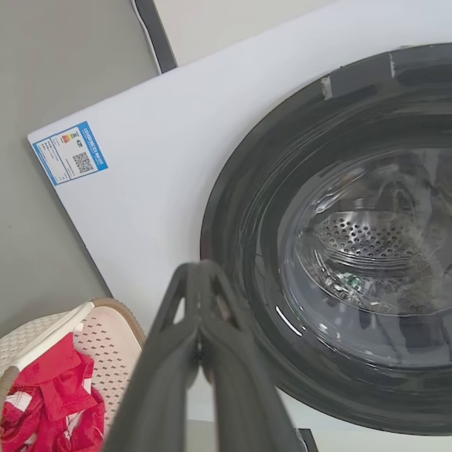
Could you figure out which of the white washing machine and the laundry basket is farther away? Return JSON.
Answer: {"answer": "laundry basket"}
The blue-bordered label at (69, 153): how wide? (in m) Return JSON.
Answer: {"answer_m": 0.065}
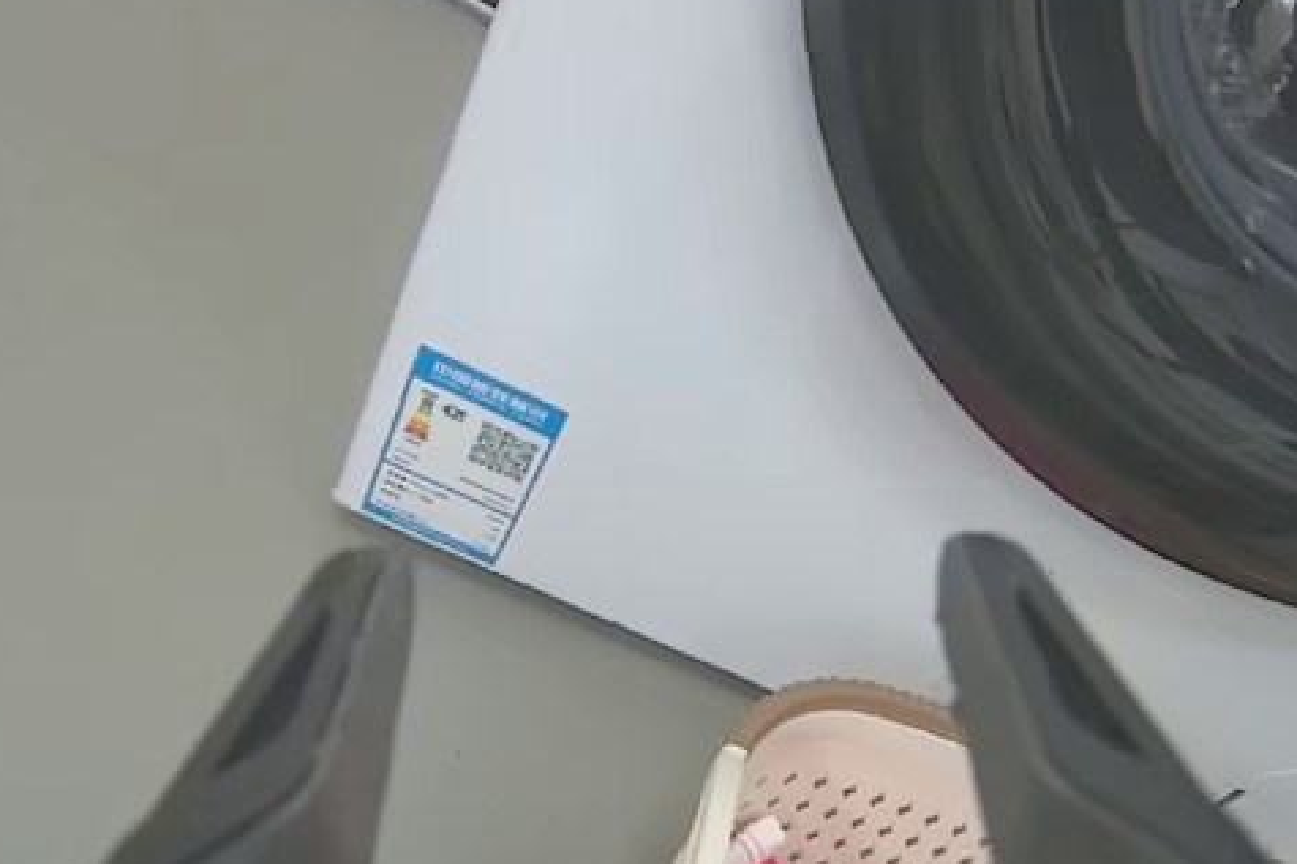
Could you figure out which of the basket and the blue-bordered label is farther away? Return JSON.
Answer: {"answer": "blue-bordered label"}
